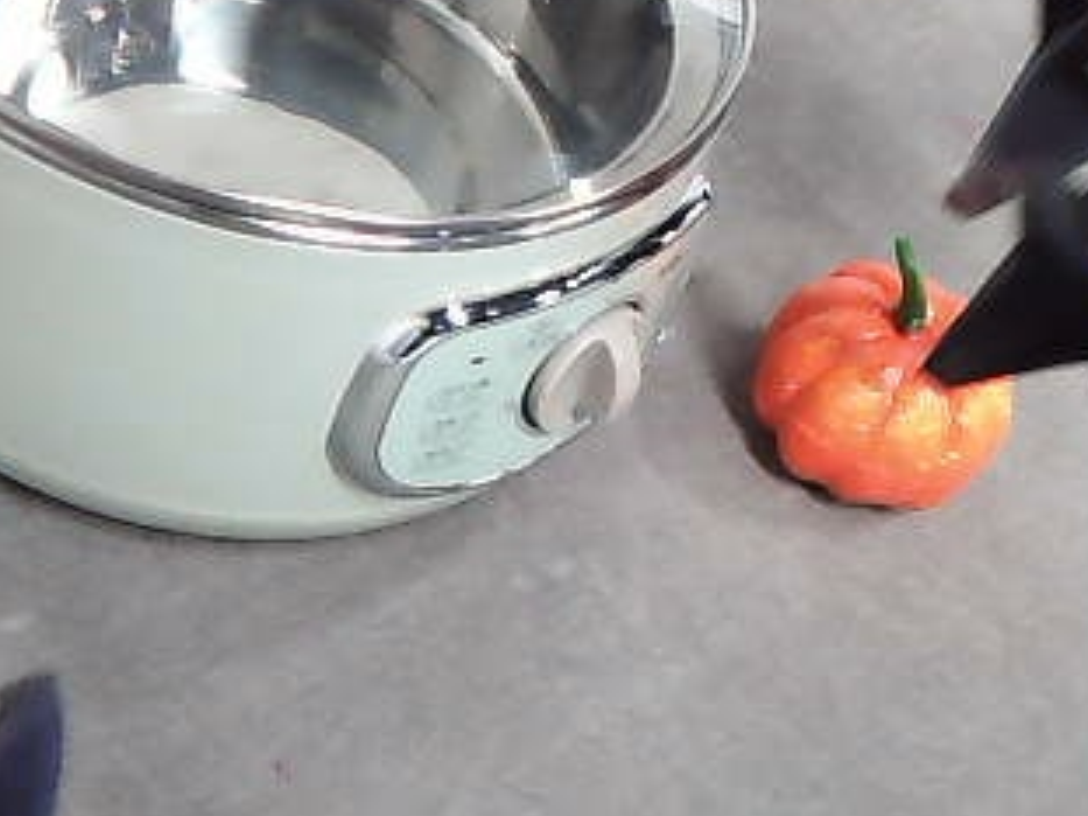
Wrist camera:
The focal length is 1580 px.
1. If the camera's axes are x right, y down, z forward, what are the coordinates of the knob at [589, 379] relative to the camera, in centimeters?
(-0.3, -0.4, 40.3)
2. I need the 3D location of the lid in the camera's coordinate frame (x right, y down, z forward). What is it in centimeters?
(-5.7, -12.1, 49.4)
